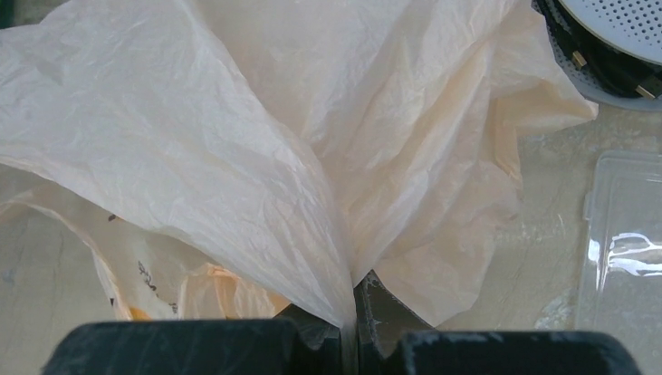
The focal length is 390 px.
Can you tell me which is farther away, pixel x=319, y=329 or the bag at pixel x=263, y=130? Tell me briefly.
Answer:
The bag at pixel x=263, y=130 lies farther out.
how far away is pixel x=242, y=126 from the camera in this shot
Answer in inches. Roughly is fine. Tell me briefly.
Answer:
4 in.
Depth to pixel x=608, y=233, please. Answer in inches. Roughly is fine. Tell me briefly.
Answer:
10 in or so.
